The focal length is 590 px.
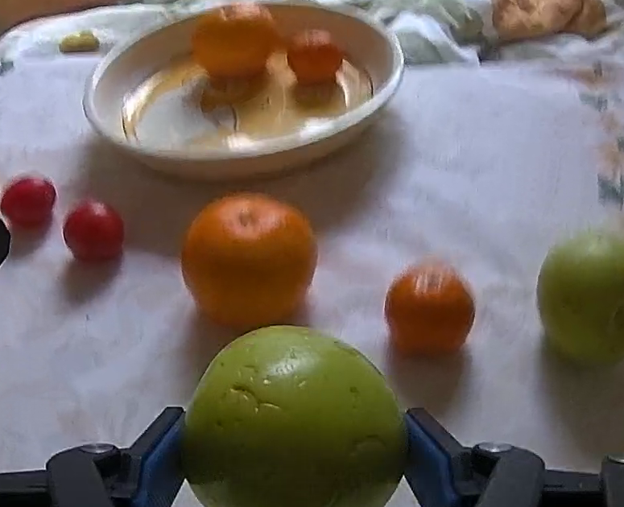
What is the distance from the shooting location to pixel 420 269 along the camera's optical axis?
0.239 metres

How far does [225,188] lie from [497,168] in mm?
149

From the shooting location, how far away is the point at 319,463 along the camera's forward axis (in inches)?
4.26

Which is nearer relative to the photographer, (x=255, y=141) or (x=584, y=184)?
(x=584, y=184)

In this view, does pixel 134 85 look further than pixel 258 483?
Yes

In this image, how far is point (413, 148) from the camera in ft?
1.101

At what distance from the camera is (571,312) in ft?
0.705

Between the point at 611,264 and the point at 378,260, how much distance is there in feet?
0.356

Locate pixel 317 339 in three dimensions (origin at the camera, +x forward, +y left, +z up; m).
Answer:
(0.127, -0.001, -0.018)

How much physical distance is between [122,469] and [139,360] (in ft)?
0.514

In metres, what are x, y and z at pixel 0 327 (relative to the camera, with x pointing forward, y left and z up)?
(0.263, 0.152, -0.035)

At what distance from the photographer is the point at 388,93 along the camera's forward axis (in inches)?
12.52

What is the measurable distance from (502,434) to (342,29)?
0.295 m

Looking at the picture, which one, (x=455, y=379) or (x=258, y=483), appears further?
(x=455, y=379)

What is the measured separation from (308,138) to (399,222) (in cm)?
6.1

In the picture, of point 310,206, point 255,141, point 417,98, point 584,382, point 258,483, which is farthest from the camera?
point 417,98

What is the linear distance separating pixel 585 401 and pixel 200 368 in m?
0.160

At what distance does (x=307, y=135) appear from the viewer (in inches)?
11.54

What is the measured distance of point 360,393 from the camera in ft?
0.384

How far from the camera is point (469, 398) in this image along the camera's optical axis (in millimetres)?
227

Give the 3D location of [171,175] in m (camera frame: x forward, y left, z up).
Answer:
(0.332, 0.079, 0.045)

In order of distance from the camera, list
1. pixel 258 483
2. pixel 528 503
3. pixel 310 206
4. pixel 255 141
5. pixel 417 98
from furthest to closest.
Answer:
pixel 417 98 > pixel 255 141 > pixel 310 206 > pixel 258 483 > pixel 528 503

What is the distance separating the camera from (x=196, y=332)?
257 millimetres
